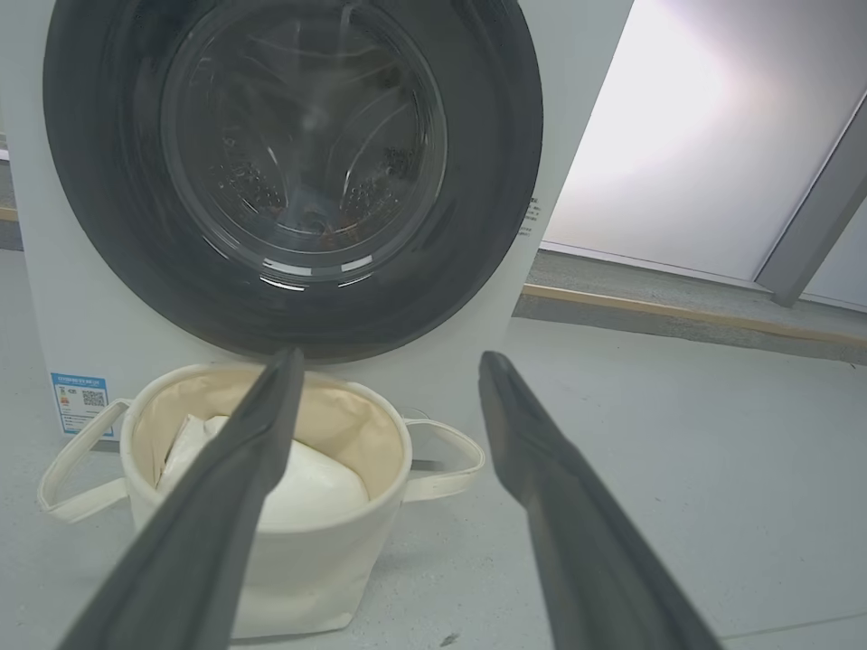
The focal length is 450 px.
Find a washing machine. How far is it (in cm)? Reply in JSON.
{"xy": [290, 155], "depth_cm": 50.7}
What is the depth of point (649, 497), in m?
0.824
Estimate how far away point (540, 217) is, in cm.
53.7
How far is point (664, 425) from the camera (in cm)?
103.7
